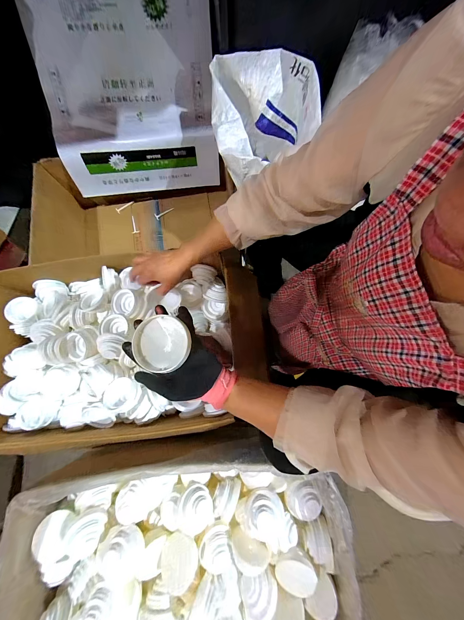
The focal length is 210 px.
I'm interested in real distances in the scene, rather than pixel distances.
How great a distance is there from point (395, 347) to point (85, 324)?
730 mm

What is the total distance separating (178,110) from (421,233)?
3.032 ft

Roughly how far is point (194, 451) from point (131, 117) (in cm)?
109.2

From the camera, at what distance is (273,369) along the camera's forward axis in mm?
701

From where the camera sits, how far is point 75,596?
0.47 meters

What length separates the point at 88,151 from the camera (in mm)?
776

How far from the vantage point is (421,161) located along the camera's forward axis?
0.603 ft

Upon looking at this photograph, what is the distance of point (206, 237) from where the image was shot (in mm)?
420

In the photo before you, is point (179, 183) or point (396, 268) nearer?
point (396, 268)

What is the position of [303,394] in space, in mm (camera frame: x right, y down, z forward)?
(113, 133, 333)

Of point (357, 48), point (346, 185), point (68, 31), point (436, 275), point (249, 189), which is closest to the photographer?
point (436, 275)

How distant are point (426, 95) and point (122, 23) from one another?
103.9cm

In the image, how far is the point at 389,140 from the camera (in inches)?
7.40

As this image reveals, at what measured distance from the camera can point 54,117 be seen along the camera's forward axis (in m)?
0.72

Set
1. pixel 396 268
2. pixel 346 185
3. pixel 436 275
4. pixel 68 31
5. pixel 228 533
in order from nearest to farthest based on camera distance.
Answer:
pixel 436 275
pixel 396 268
pixel 346 185
pixel 228 533
pixel 68 31

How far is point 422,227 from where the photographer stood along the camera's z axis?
0.635 feet

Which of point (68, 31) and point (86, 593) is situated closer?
point (86, 593)

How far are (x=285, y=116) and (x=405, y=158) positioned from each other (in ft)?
2.26

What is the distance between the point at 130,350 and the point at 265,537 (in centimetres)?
50.4

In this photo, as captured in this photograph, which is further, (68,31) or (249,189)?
(68,31)

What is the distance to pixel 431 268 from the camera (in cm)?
19.5

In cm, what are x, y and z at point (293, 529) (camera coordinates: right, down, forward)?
(14.0, 49.8, 48.2)

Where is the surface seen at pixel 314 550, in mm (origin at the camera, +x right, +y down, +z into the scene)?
(184, 536, 472)
